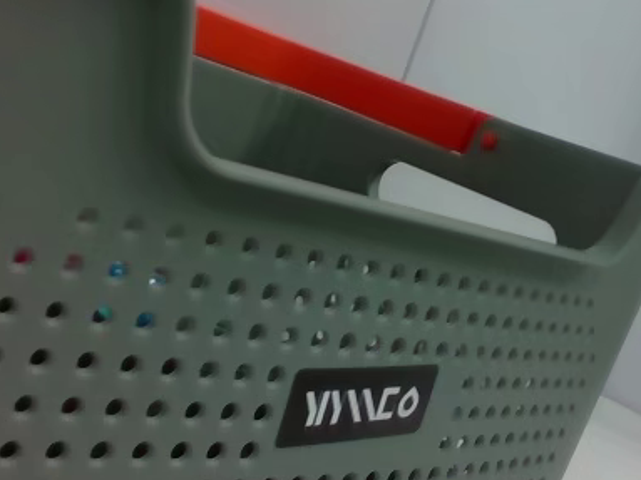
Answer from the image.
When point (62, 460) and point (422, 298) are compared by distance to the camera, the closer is point (62, 460).
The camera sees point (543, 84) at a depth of 71.3 cm.
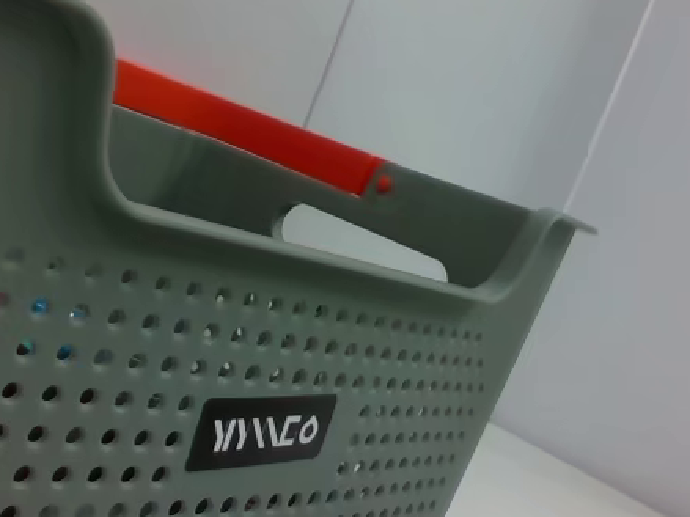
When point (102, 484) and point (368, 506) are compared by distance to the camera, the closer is point (102, 484).
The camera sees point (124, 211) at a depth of 20.5 cm.
